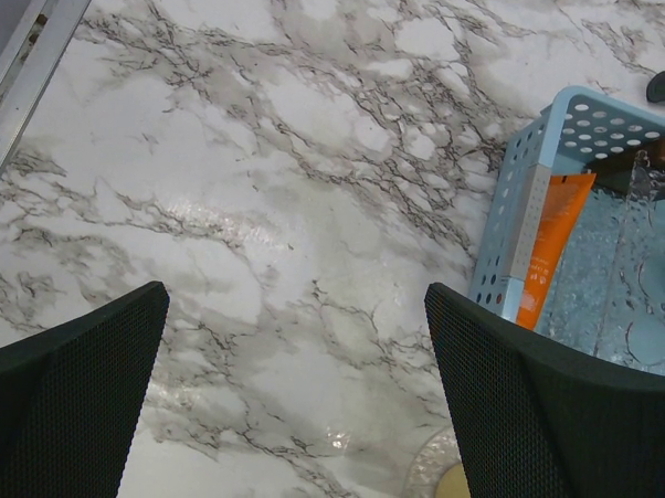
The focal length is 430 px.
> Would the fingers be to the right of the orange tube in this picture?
No
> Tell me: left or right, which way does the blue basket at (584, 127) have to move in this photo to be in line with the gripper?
Left
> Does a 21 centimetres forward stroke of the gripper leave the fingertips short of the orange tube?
No
